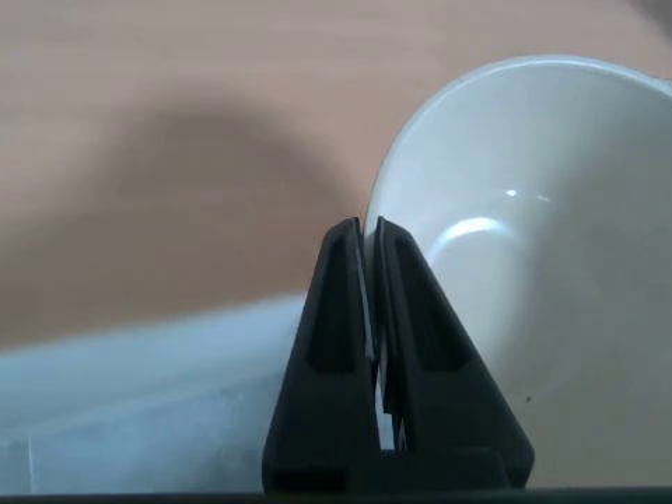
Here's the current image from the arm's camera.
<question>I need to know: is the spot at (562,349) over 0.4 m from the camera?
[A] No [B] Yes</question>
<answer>[A]</answer>
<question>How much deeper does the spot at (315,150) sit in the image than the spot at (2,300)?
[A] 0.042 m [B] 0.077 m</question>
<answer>[B]</answer>
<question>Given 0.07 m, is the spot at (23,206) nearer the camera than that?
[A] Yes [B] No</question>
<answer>[B]</answer>
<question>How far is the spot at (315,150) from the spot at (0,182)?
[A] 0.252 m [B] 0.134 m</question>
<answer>[B]</answer>
